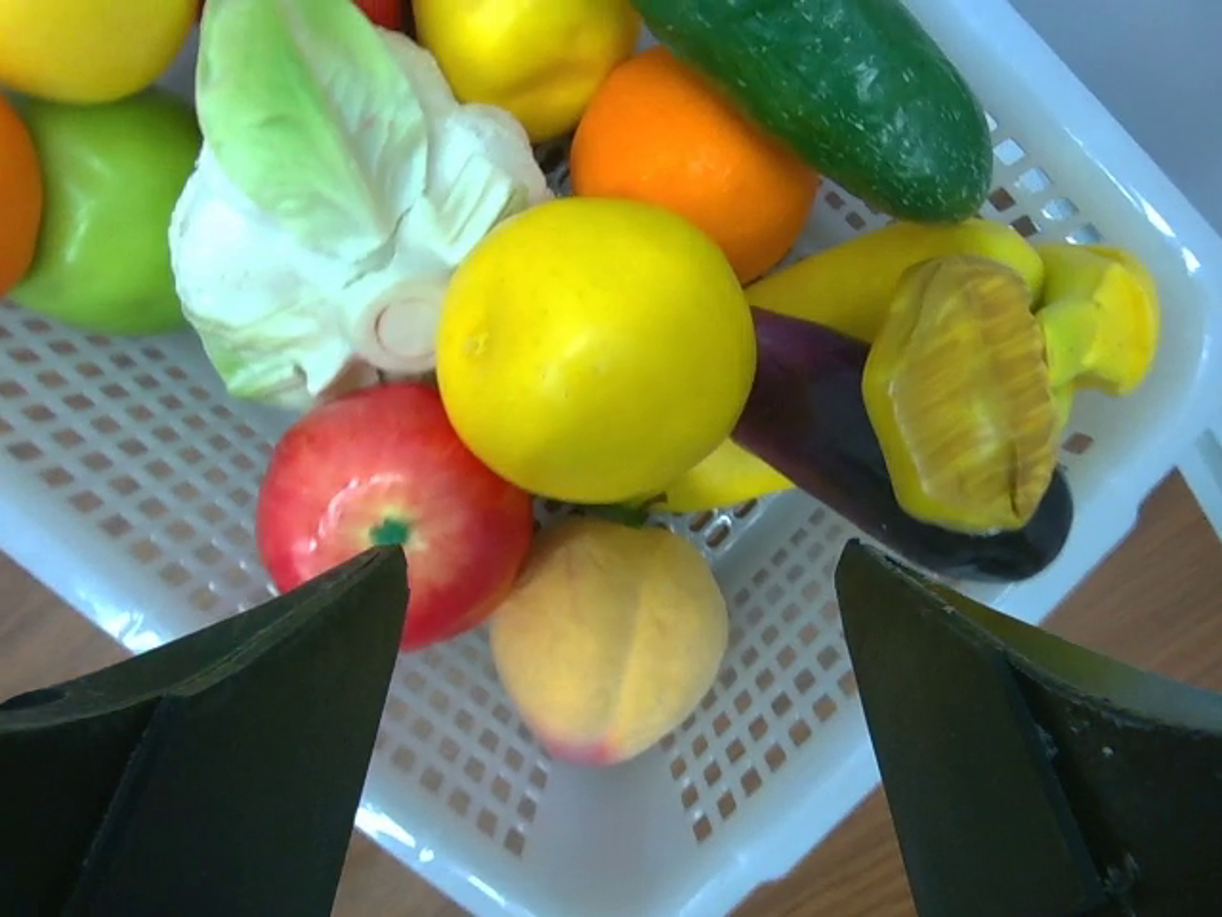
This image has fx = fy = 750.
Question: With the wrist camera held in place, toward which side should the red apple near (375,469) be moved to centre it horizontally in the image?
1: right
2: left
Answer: 1

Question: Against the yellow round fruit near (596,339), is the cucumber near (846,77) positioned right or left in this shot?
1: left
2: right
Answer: 2

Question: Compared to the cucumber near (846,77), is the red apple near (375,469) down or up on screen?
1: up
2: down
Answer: 2

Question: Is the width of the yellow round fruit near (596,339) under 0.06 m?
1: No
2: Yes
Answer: 1

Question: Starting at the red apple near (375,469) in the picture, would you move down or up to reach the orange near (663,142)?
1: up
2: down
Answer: 1

